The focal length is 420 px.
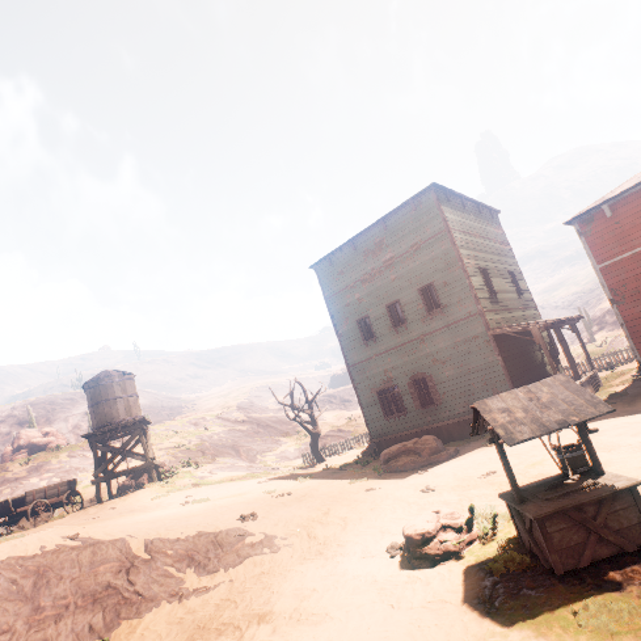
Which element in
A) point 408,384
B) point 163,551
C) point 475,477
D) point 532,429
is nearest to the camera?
point 532,429

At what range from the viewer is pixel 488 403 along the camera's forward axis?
6261 mm

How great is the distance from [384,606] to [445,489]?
6060 millimetres

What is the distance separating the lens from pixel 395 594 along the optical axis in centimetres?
636

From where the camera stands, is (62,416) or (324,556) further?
(62,416)

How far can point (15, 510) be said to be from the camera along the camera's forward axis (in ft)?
62.4

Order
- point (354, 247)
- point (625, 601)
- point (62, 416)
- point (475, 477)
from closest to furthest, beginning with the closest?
point (625, 601)
point (475, 477)
point (354, 247)
point (62, 416)

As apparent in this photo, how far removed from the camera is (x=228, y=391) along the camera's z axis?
254ft

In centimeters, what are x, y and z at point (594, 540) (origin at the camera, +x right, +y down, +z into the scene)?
(359, 288, 527)

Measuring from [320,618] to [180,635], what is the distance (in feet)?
10.0

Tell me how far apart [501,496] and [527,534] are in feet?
2.44

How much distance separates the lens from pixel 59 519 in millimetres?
19065

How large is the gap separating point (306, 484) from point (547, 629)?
12994 millimetres

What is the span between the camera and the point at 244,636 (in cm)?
668

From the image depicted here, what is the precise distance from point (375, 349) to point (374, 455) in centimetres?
643

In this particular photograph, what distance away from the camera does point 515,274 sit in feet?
75.2

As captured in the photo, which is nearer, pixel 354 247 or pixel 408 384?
pixel 408 384

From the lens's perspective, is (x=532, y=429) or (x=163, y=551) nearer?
(x=532, y=429)

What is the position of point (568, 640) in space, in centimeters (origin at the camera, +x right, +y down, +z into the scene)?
(253, 326, 410)

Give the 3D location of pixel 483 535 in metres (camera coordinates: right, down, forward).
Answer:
(2.87, 3.78, 7.17)

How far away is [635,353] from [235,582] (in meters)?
15.5

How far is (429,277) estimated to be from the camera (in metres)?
19.1

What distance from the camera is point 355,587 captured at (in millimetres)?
7109
